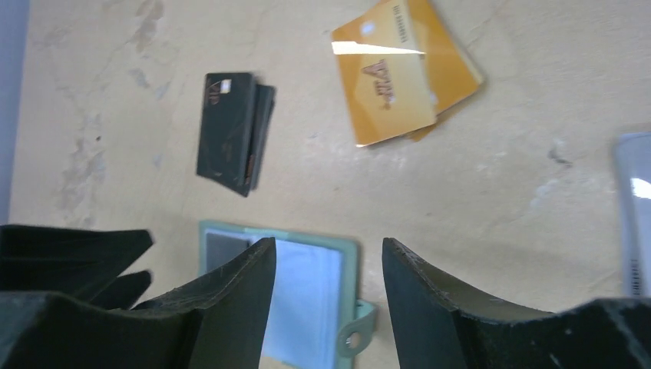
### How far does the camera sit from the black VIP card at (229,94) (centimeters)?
Approx. 27.9cm

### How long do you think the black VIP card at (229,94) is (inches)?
Approx. 3.6in

